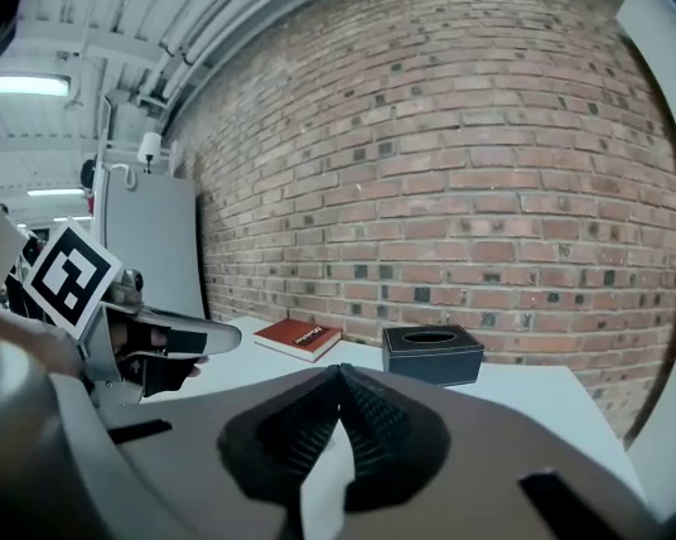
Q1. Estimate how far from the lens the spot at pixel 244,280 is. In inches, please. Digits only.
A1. 33.1

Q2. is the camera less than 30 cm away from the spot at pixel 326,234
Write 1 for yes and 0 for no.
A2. 0

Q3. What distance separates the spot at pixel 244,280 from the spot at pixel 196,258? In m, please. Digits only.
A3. 0.392

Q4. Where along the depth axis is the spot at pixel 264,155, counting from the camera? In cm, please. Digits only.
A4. 69.7

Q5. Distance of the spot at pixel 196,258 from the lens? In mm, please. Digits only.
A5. 938

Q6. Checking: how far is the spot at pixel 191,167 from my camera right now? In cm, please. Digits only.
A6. 107.3

